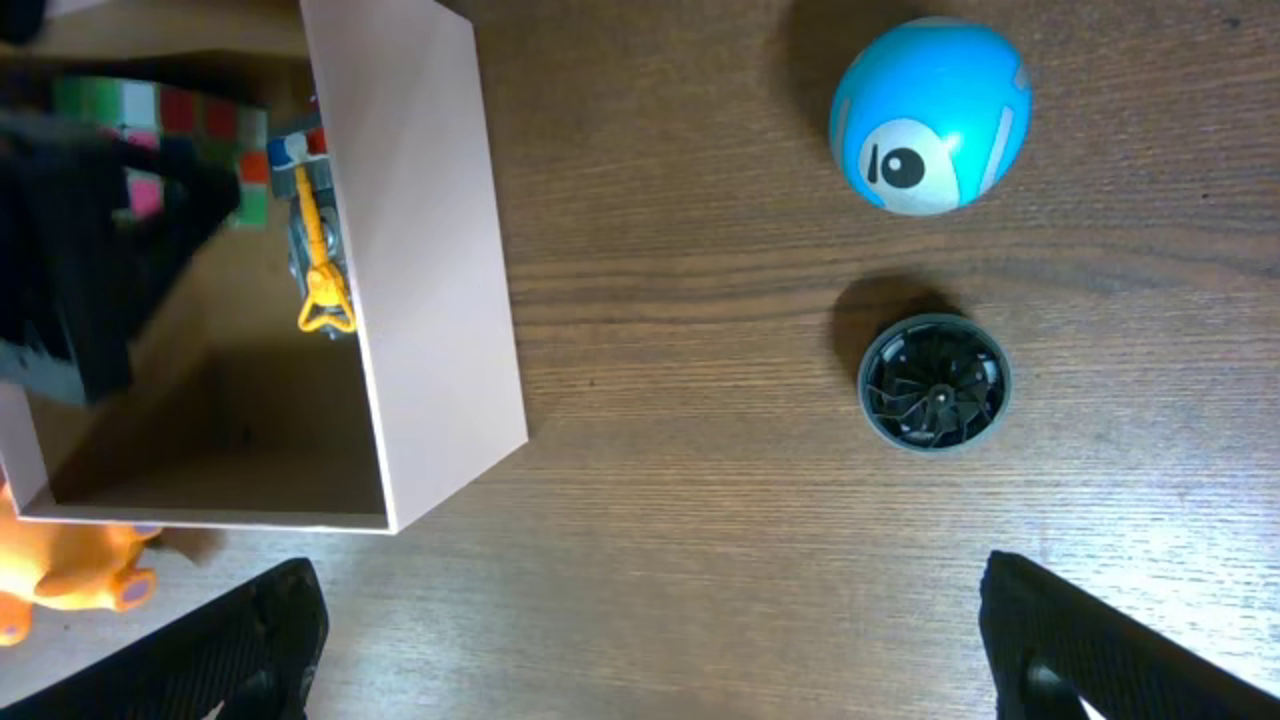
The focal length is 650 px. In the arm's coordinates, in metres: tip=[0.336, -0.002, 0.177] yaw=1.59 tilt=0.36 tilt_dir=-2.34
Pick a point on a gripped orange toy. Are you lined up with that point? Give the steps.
Gripped orange toy: pixel (69, 563)
Going straight down, the gripper lands at: (751, 364)
Error right in the image ≈ -0.348 m
Error up in the image ≈ -0.118 m
Image right, in the arm's axes = (cos(yaw), sin(yaw)) = (cos(1.59), sin(1.59)) = (-0.019, 1.000)
Image up, in the arm's axes = (-sin(yaw), cos(yaw)) = (-1.000, -0.019)
Move = error right * image right + error up * image up = -0.348 * (-0.019, 1.000) + (-0.118) * (-1.000, -0.019) = (0.125, -0.346) m
New position = tip + move = (0.336, -0.002) + (0.125, -0.346) = (0.461, -0.348) m
Length of the move = sqrt(0.125^2 + (-0.346)^2) = 0.368 m
Lined up (within 0.02 m)? 0.368 >= 0.02, so no
